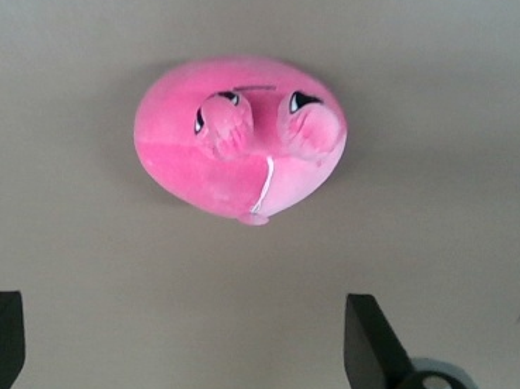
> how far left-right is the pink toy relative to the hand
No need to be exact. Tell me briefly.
It comes to 1 inch to the right.
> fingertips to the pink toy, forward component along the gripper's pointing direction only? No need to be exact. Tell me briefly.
Roughly 9 inches.
